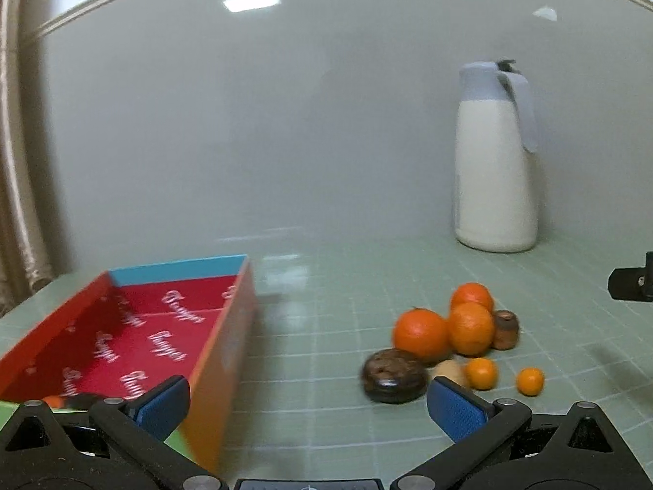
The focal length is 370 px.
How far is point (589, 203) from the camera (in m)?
0.519
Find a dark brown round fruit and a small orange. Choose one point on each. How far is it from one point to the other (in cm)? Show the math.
Dark brown round fruit: at (395, 376), depth ~ 21.4 cm
Small orange: at (482, 371), depth ~ 21.1 cm
Offset across the image ~ 5.8 cm
Depth offset = 21.4 - 21.1 = 0.3 cm
Distance = sqrt(offset across the image**2 + depth offset**2) = sqrt(5.8**2 + 0.3**2) = 5.8 cm
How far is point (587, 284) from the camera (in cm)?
33.2
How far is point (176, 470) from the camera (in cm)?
6.5
